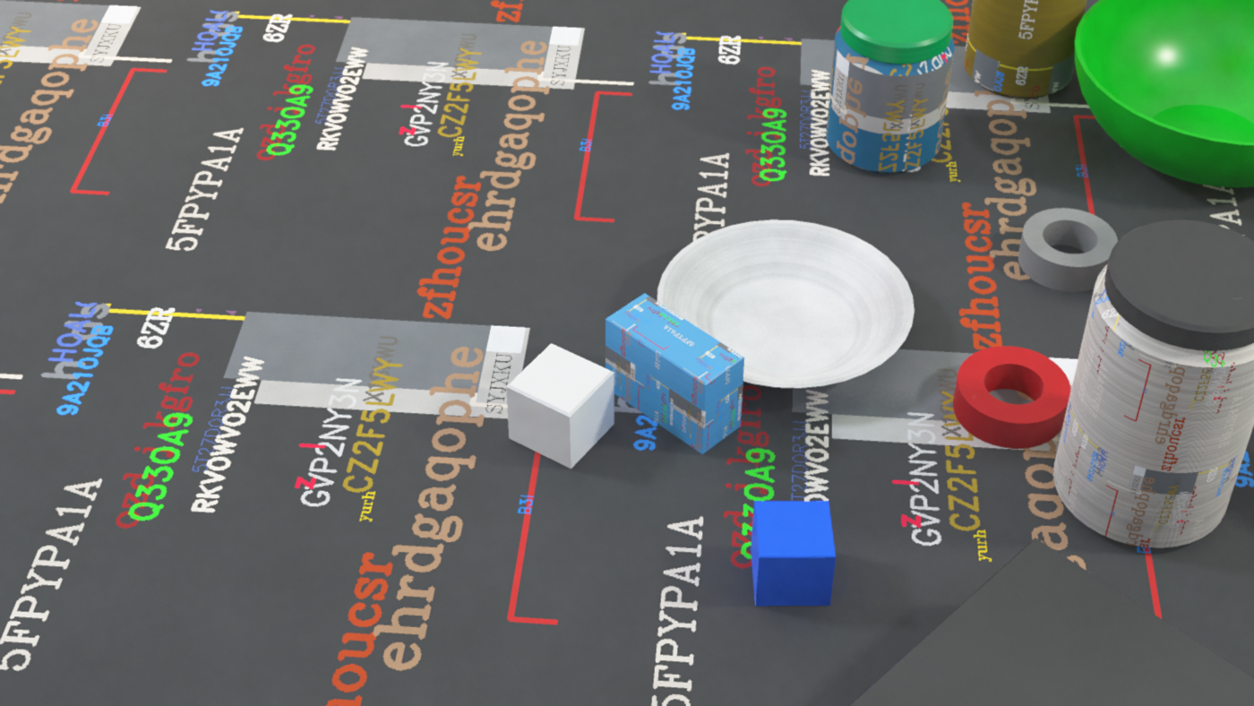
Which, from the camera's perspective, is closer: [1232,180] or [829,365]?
[829,365]

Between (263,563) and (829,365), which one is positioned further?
(829,365)

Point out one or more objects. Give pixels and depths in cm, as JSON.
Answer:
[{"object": "cube", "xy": [561, 405], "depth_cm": 95.4}]

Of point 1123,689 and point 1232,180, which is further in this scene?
point 1232,180

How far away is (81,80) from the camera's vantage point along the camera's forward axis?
1241 mm

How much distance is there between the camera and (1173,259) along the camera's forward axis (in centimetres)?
87.2

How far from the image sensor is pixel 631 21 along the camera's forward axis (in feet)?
4.253

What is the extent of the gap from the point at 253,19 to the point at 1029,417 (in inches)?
24.81

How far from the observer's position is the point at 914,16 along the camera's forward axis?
3.682 ft

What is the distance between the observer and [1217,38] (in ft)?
4.025

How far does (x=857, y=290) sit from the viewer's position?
1.069m

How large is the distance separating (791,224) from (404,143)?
0.868ft

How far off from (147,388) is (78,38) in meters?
0.368

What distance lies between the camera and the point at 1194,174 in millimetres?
1116

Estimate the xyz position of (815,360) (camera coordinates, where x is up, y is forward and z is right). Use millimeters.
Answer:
(-4, 1033, 105)

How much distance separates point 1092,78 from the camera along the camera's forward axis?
3.705 feet

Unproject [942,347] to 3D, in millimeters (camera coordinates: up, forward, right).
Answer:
(3, 1048, 178)

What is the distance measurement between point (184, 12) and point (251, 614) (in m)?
0.556
